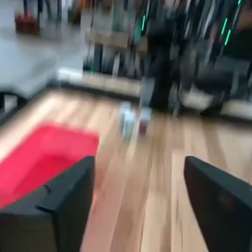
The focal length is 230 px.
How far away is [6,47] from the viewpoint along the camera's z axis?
4.063 metres

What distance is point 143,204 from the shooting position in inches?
16.20

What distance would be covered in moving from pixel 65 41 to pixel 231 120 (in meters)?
4.837

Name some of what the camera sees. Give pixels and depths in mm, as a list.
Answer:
- red bin (38, 163): 465 mm

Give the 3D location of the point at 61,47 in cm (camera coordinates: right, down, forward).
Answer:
(-128.4, -154.4, 446.6)

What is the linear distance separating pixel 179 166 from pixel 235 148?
202mm

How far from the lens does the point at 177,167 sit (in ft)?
1.678

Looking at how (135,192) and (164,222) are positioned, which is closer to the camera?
(164,222)

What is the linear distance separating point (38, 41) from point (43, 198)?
205.72 inches

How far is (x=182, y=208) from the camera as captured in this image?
412 millimetres

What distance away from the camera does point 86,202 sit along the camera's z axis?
0.088 meters

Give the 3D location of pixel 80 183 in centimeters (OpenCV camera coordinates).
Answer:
(-1.6, 2.0, 7.9)

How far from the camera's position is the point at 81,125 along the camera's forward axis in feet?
2.003

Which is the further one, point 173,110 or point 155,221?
point 173,110

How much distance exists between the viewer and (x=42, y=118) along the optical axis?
0.618 meters

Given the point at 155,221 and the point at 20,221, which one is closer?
the point at 20,221

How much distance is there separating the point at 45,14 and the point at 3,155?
532.0 cm

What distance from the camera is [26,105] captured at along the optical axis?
2.132 ft
